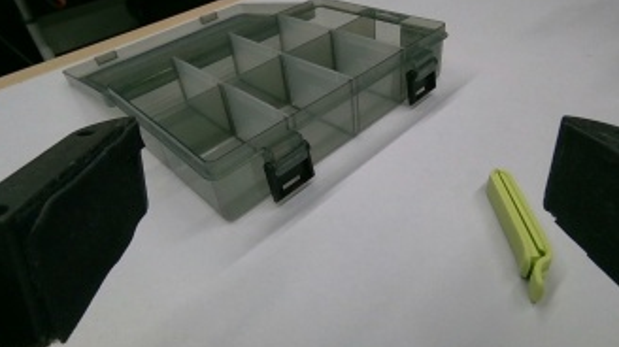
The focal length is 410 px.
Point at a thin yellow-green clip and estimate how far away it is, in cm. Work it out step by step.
Pixel: (523, 232)
Endpoints: (498, 170), (544, 284)
Span in pixels = √((544 - 498)² + (284 - 170)²) = 123 px
Physical span ≈ 5.5 cm
Depth = focal length × physical span / span in pixels = 410 × 5.5 / 123 = 18.3 cm
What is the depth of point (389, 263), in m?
0.176
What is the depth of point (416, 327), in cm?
15.1
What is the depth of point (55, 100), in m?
0.341
